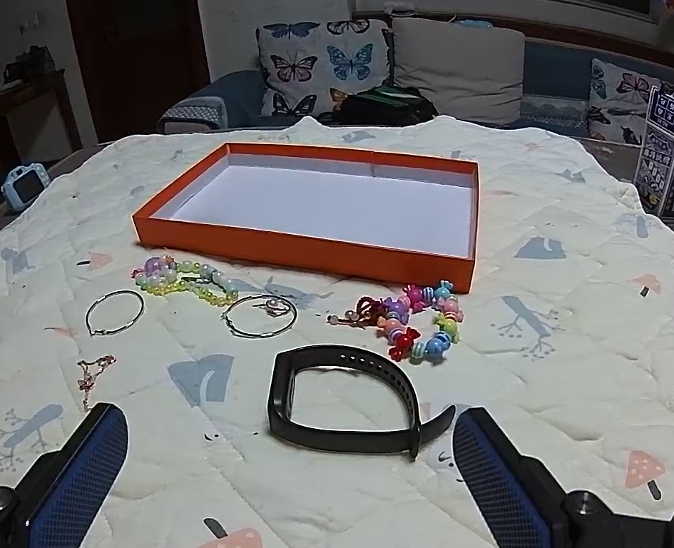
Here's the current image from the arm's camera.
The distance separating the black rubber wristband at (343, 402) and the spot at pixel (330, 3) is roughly 218.5 centimeters.
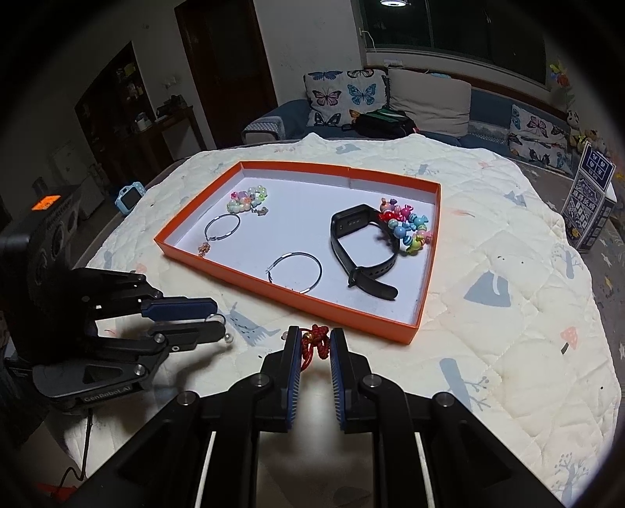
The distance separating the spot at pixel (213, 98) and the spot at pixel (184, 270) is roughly 254.5 centimeters.
